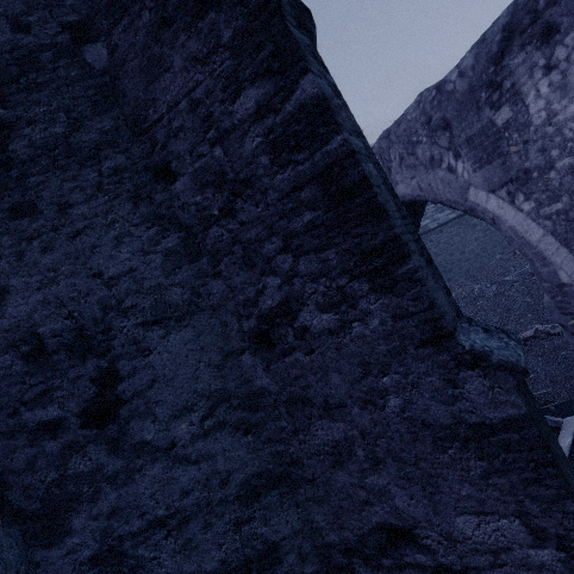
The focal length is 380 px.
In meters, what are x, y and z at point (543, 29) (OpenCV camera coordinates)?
(2.27, -2.30, 3.47)

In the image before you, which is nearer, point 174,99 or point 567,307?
point 174,99

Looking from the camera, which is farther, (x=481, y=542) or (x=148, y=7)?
(x=148, y=7)

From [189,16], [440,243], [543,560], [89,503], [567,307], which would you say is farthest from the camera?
[440,243]

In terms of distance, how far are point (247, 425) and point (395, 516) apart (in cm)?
119

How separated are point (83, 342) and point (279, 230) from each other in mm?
1697

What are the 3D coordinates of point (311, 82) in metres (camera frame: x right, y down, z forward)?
(0.15, -1.28, 2.35)

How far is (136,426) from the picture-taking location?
2.83 metres

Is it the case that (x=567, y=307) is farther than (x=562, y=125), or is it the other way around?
(x=567, y=307)

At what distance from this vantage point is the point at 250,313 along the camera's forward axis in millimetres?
2889

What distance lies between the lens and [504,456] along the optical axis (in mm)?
2349

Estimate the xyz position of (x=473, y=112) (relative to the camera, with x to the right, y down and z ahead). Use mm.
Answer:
(2181, -2062, 4567)

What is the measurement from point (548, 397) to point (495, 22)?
4.57m

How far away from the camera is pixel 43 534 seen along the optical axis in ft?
8.76

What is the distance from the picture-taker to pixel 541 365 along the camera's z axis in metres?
6.39

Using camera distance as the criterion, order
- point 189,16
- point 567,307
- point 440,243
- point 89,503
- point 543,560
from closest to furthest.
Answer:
point 543,560
point 189,16
point 89,503
point 567,307
point 440,243

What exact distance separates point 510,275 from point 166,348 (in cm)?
1408

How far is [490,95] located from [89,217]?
4295 mm

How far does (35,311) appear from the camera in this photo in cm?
276

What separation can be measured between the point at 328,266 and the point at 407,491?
1587 mm

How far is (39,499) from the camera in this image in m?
2.68

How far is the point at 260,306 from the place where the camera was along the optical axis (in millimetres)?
2844

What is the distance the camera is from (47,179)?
285 centimetres
